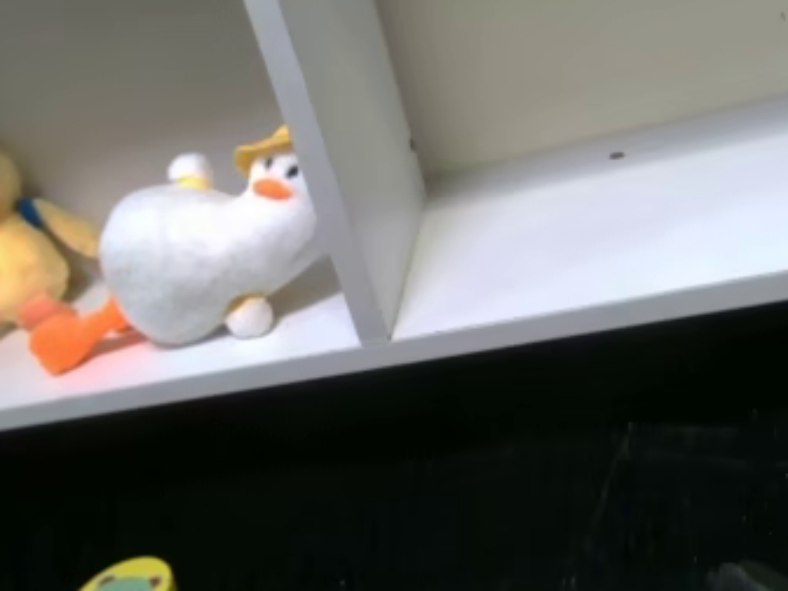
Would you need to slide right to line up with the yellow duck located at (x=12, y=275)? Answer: No.
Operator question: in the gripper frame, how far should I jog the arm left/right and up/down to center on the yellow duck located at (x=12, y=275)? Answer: Left 0.211 metres, down 0.114 metres.
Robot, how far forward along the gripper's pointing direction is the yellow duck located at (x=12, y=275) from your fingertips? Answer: 0.335 metres.
